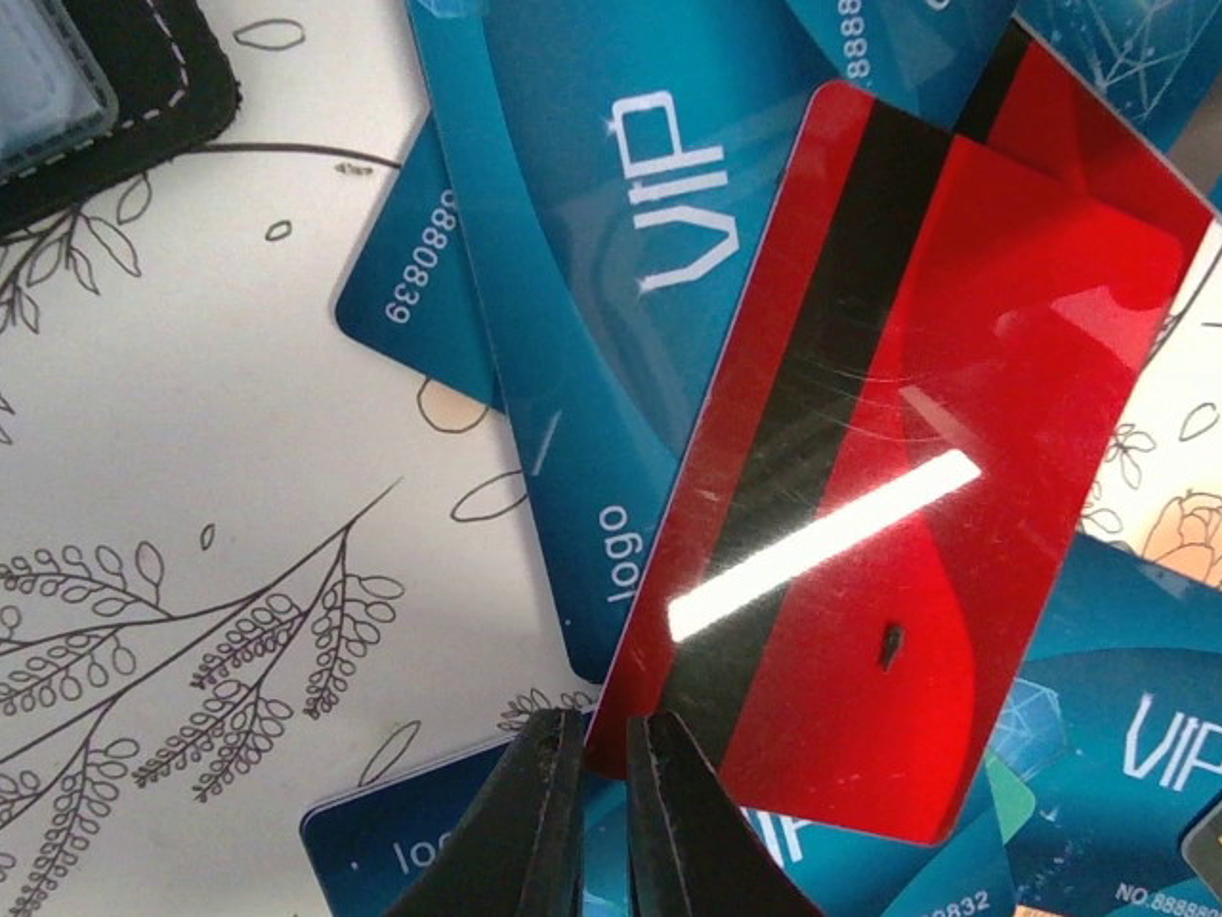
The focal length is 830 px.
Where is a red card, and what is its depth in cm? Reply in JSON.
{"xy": [928, 480], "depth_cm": 10.3}
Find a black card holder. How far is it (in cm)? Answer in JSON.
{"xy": [144, 85], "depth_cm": 8.0}
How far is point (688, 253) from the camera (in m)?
0.093
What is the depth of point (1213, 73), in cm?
10.6
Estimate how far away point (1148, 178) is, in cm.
10.6
